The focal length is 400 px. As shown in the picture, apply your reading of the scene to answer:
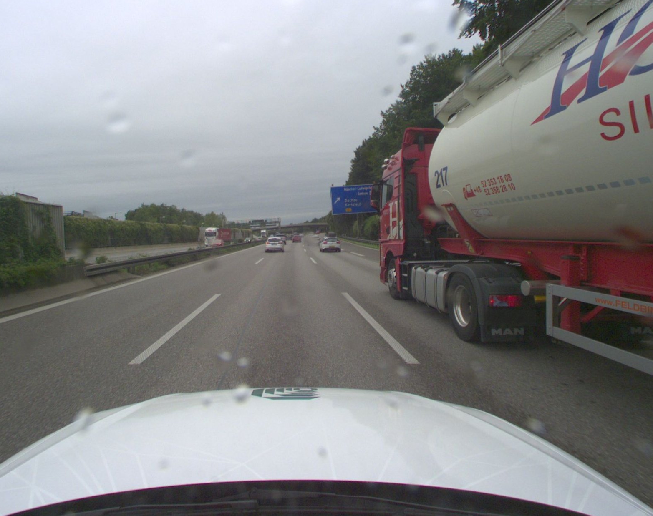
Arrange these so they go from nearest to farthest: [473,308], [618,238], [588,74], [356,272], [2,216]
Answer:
[588,74] → [618,238] → [473,308] → [2,216] → [356,272]

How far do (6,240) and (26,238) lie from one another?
0.79 m

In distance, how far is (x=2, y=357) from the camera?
4.94 meters

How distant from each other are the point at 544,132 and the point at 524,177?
0.62m

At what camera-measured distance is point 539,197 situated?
15.0ft

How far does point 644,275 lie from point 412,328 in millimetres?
3672

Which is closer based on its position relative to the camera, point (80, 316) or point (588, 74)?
point (588, 74)

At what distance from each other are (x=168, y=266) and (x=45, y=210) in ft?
28.4

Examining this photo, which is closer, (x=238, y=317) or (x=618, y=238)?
(x=618, y=238)

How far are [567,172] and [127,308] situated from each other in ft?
26.9

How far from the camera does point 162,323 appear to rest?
7.10 meters

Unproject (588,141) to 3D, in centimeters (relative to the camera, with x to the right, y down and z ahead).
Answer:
(216, -97, 362)

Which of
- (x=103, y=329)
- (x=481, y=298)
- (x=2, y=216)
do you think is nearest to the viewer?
(x=481, y=298)

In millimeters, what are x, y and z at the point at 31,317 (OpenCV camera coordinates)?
(-5926, 1179, 7523)

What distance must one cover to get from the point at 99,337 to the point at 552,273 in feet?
20.7

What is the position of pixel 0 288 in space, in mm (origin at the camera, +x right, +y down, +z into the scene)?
(-7038, 661, 7982)

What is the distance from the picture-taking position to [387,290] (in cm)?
1154

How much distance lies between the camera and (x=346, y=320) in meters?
7.51

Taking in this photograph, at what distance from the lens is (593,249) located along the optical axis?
4405 millimetres

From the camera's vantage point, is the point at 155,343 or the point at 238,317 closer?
the point at 155,343

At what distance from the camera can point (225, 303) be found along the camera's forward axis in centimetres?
919

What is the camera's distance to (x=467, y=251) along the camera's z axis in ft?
23.1

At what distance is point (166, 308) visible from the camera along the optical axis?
8.59 metres
